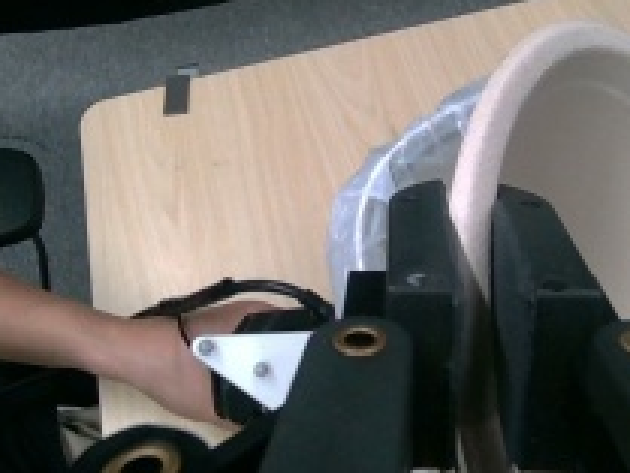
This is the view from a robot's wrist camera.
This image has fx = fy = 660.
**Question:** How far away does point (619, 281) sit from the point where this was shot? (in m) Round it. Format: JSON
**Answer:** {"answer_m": 0.18}

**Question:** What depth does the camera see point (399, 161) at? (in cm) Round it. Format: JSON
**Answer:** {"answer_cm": 26}

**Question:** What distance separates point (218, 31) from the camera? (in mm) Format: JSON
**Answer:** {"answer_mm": 1482}

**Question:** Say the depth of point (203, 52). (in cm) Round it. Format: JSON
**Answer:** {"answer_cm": 147}

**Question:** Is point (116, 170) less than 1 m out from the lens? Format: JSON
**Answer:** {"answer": true}

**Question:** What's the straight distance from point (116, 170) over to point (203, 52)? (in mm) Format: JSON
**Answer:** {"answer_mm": 966}

